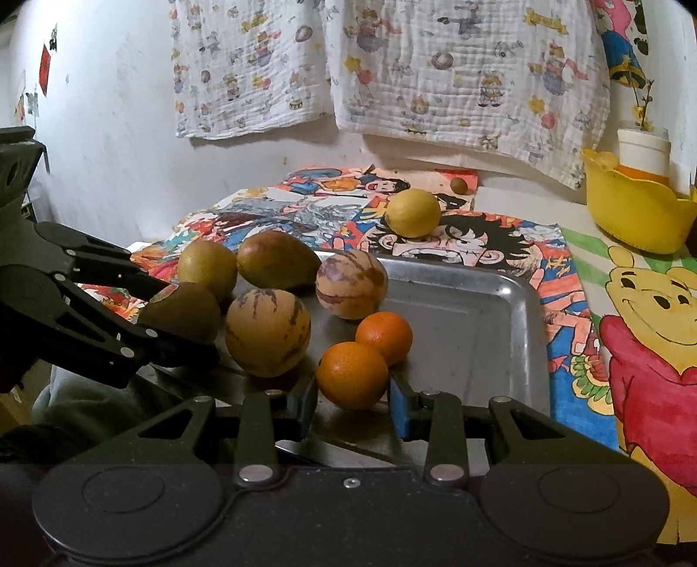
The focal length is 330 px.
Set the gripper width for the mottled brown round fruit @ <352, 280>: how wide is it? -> Approximately 4.8 centimetres.
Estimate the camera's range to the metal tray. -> Estimated at 22.6 centimetres.
